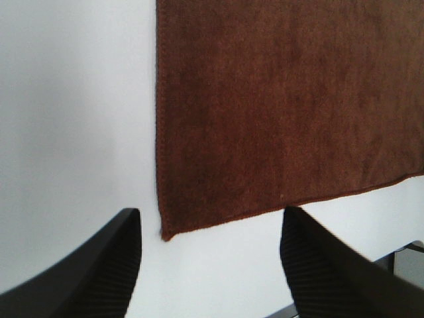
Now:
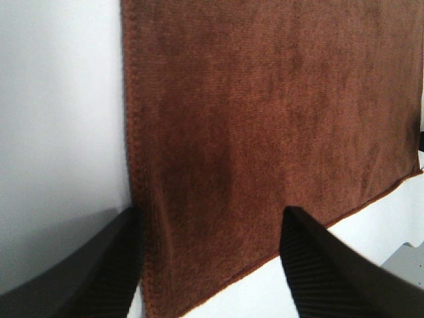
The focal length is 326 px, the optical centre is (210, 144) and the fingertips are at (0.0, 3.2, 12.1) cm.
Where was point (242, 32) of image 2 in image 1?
[246, 27]
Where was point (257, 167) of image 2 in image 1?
[258, 134]
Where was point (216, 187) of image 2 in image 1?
[222, 143]
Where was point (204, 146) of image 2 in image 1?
[214, 109]
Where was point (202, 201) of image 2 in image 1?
[211, 151]
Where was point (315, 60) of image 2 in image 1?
[313, 54]
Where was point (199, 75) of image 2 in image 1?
[211, 56]
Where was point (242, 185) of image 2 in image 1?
[244, 146]
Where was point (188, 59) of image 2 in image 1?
[203, 44]
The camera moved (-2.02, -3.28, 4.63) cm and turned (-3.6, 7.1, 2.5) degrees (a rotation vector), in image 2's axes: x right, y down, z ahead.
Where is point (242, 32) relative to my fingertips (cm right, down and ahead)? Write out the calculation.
In image 1: (246, 27)
Lens distortion: small
With the camera's turn undone = (246, 27) rotated by (3.6, -7.1, -2.5) degrees = (200, 3)
Disparity in x = 200 - 242 = -42 px
Pixels from centre = 200 - 210 = -10 px
Depth = (focal length * move right - pixels from centre * move ahead) / disparity = (326 * (-2.02) - (-10) * 4.63) / (-42) = (-658.52 - (-46.3)) / (-42) = -612.22 / (-42) = 14.6 cm
Right of the camera = (x - centre x) * depth / focal length = (242 - 210) * 14.6 / 326 = 1.4 cm
Down from the camera = (y - centre y) * depth / focal length = (32 - 144) * 14.6 / 326 = -5.0 cm
Offset = (right, down, depth) - fingertips = (1.4, -5.0, 14.6) - (0.0, 3.2, 12.1) = (1.4, -8.2, 2.5) cm
Is that point where the fingertips would close? no
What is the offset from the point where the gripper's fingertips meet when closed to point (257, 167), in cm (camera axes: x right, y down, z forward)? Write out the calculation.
In image 1: (258, 134)
Lens distortion: small
With the camera's turn undone = (258, 134) rotated by (3.6, -7.1, -2.5) degrees = (216, 112)
Disparity in y = 112 - 167 = -55 px
Pixels from centre = 112 - 144 = -32 px
Depth = (focal length * move down - pixels from centre * move ahead) / disparity = (326 * (-3.28) - (-32) * 4.63) / (-55) = (-1069.28 - (-148.16)) / (-55) = -921.12 / (-55) = 16.7 cm
Right of the camera = (x - centre x) * depth / focal length = (257 - 210) * 16.7 / 326 = 2.4 cm
Down from the camera = (y - centre y) * depth / focal length = (167 - 144) * 16.7 / 326 = 1.2 cm
Offset = (right, down, depth) - fingertips = (2.4, 1.2, 16.7) - (0.0, 3.2, 12.1) = (2.4, -2.0, 4.6) cm
Is that point where the fingertips would close? no
